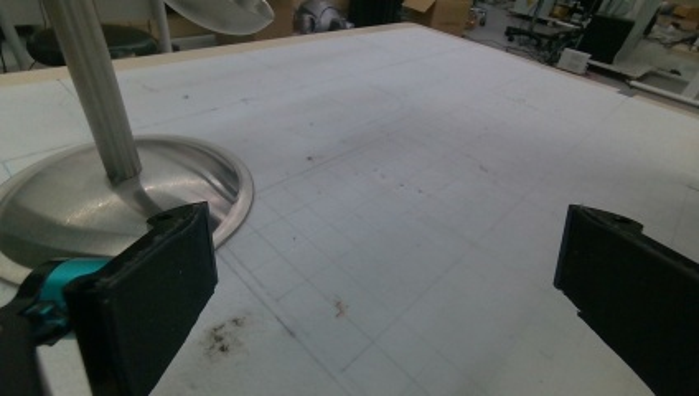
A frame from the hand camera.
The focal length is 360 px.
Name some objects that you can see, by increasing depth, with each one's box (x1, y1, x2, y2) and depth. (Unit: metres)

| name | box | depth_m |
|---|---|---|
| metal stand | [0, 0, 254, 282] | 0.210 |
| black stool | [26, 25, 158, 66] | 1.004 |
| white box | [557, 48, 590, 74] | 2.904 |

